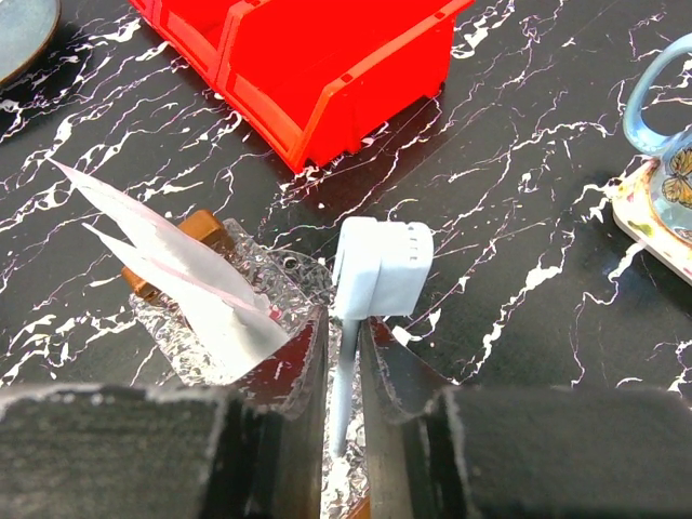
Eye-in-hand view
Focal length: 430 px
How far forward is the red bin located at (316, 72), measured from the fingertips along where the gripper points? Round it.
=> About 0.31 m.
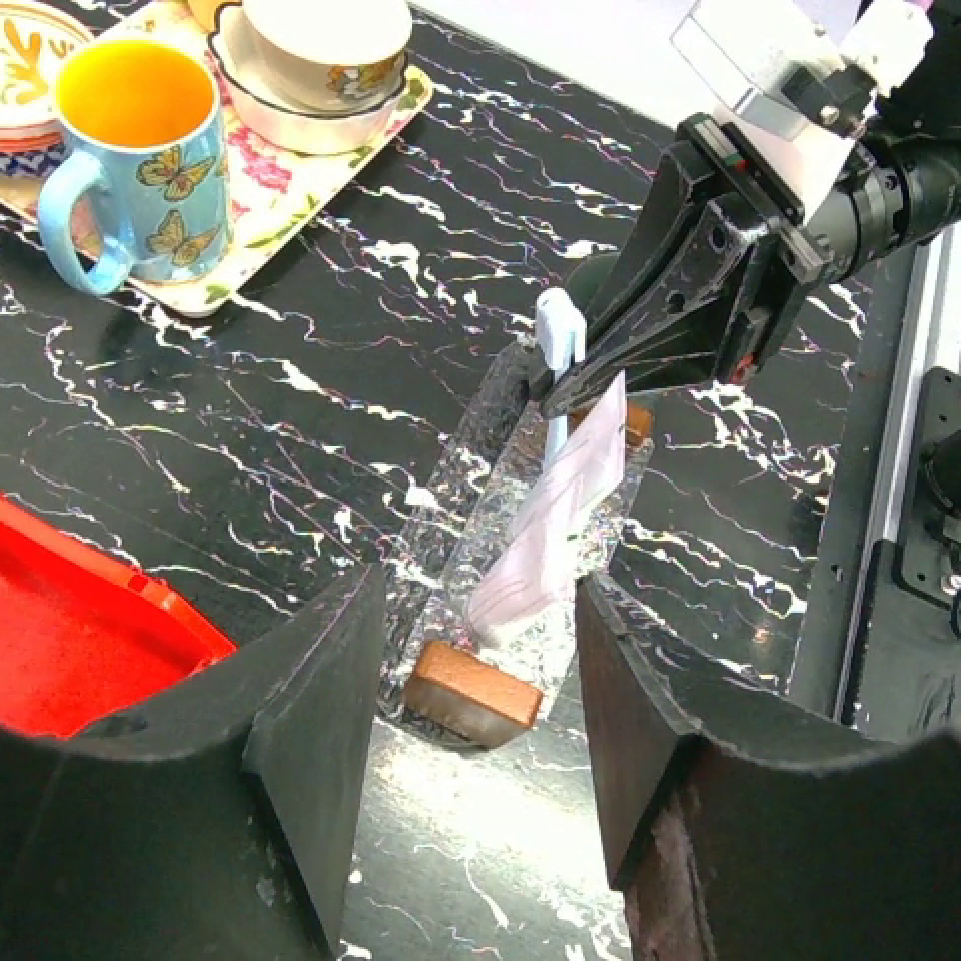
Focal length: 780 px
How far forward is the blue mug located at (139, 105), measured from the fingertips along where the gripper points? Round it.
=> About 0.38 m.
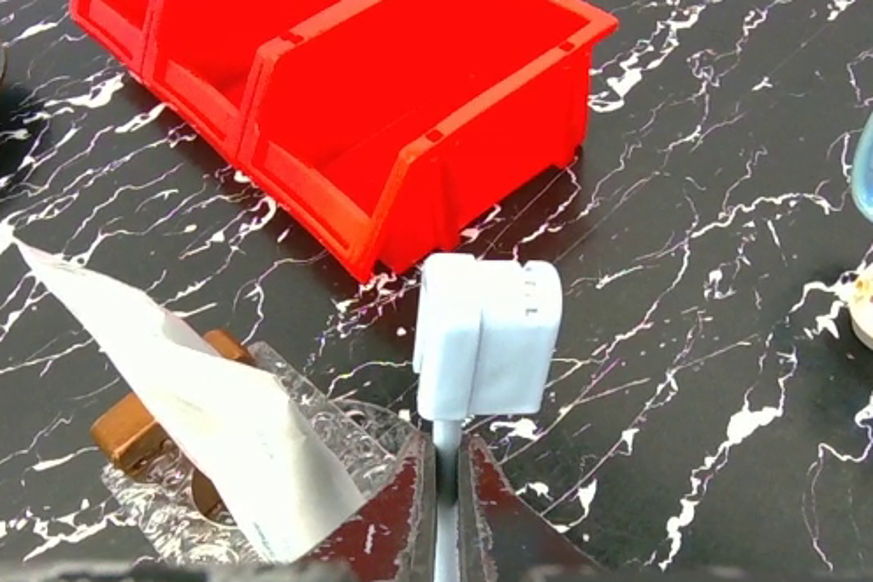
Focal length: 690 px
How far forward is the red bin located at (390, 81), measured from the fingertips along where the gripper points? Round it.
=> About 0.32 m.
